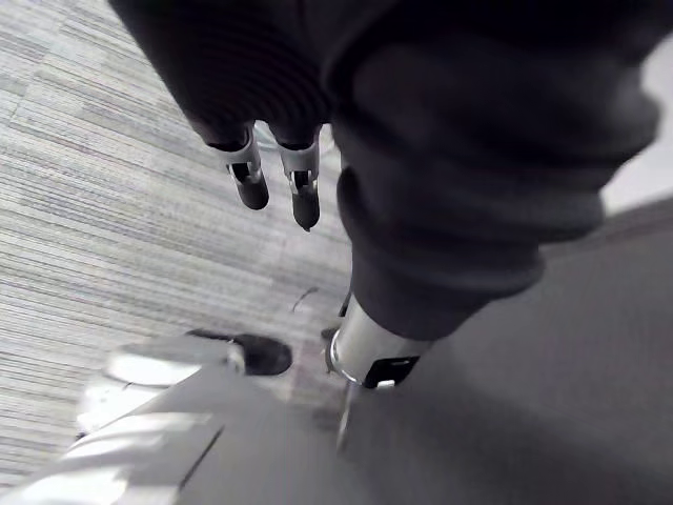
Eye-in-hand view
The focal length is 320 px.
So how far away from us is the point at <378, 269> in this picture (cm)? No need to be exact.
8 cm
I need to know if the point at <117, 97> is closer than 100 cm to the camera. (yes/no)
Yes
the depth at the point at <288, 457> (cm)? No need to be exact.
14 cm
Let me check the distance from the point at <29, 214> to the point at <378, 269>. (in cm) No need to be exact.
62 cm
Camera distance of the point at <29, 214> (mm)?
466 mm
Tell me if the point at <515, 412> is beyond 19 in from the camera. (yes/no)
No
